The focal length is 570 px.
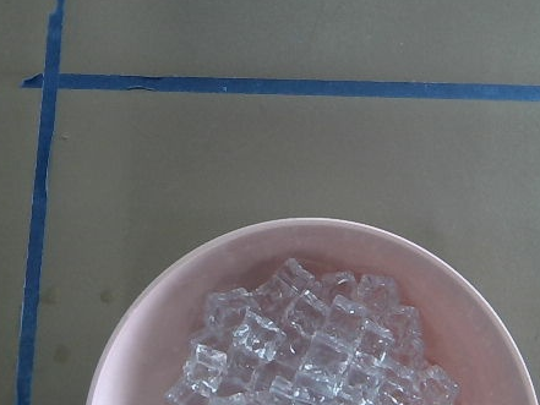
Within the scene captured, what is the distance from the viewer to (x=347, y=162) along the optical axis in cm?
36.1

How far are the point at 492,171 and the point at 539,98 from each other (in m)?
0.056

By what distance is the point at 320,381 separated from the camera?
0.297 metres

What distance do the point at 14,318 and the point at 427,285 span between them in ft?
0.836

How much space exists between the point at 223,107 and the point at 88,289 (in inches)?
5.69

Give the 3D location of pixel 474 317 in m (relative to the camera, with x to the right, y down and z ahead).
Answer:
(0.095, 0.053, 0.259)

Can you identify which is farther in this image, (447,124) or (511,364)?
(447,124)

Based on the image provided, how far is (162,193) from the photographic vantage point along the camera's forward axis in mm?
364

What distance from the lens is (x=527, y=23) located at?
1.201 feet

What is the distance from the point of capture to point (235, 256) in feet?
0.921

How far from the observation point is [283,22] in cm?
37.3

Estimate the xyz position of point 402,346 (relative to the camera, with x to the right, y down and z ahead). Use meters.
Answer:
(0.072, 0.079, 0.307)

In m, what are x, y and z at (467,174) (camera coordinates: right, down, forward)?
(0.124, -0.018, 0.356)

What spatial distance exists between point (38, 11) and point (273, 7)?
0.513 feet

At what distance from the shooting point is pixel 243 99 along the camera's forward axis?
369 millimetres

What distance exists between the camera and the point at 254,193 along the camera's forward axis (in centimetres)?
36.1

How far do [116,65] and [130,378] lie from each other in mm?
204

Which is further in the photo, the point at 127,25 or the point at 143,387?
the point at 127,25

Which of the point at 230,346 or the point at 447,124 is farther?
the point at 447,124

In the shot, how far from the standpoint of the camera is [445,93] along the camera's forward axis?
36.3cm

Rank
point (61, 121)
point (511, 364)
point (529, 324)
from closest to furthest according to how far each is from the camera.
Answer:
point (511, 364) → point (529, 324) → point (61, 121)

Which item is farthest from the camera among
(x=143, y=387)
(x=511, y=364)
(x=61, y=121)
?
(x=61, y=121)

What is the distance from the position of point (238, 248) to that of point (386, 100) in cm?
15.6
